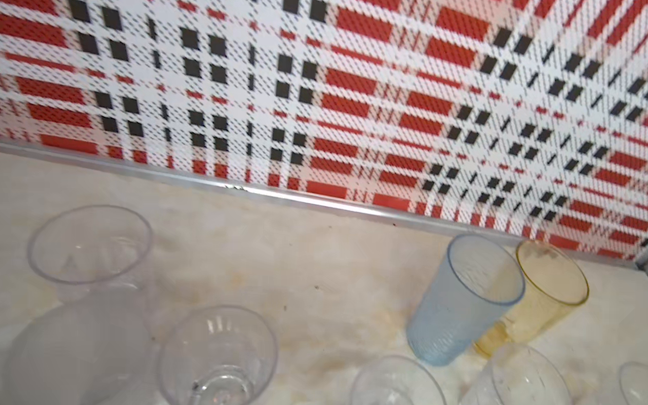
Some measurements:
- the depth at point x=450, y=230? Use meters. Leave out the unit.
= 0.577
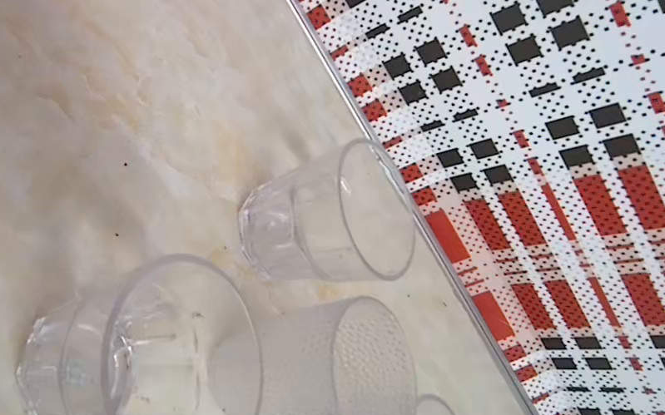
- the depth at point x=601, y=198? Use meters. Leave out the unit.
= 0.612
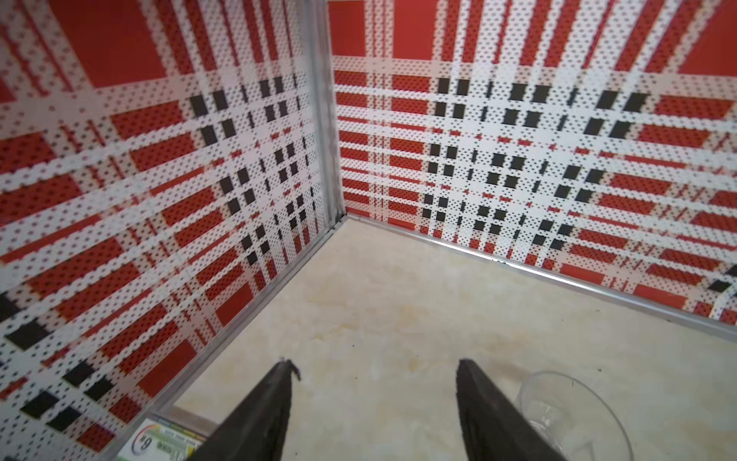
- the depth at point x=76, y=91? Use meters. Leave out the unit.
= 0.222
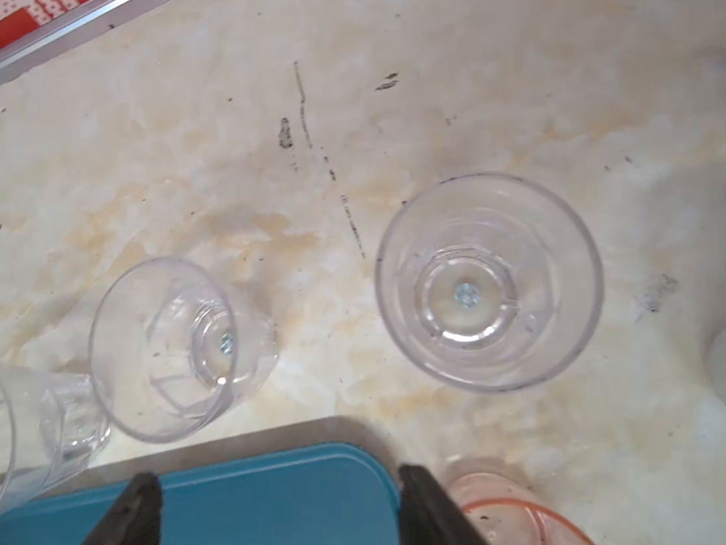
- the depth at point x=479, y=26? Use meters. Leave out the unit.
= 0.309
